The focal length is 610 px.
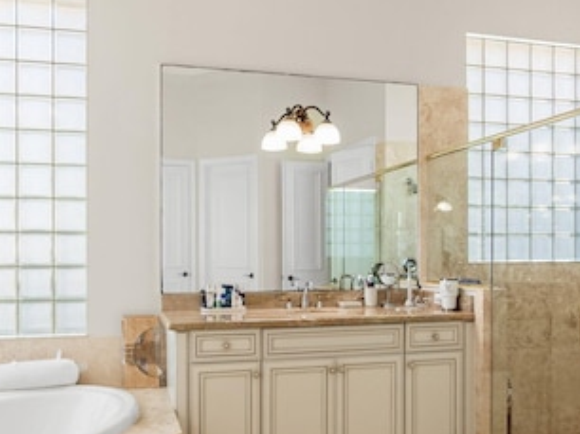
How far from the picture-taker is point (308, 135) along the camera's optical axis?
3313 millimetres

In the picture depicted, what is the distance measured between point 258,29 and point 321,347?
171cm

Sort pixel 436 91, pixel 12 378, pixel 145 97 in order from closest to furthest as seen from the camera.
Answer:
1. pixel 12 378
2. pixel 145 97
3. pixel 436 91

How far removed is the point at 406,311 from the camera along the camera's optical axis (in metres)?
3.17

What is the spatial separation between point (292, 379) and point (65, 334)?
3.84 ft

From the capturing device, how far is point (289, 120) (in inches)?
130

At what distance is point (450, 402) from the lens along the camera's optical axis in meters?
3.05

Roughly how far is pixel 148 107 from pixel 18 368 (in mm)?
1431

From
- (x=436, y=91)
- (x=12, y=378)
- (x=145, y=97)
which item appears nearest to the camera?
(x=12, y=378)

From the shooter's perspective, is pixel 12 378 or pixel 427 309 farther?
pixel 427 309

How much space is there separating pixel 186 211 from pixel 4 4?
1.36 m

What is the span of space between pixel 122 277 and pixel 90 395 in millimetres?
633

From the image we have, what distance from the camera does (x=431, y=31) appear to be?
3.67m

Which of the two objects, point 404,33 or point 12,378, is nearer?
point 12,378

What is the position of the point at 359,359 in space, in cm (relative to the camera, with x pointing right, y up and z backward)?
(32, -69, -288)

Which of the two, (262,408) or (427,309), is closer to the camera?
(262,408)

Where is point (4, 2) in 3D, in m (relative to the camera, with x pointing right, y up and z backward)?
(-1.42, 1.06, -3.01)

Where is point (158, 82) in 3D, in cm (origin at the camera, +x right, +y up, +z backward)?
(-68, 68, -312)

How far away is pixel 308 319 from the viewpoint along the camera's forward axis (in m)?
2.81

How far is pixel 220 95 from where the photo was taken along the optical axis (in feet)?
10.5

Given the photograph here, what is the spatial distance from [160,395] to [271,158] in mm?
1338

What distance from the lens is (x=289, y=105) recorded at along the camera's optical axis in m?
3.33

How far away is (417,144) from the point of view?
3622mm
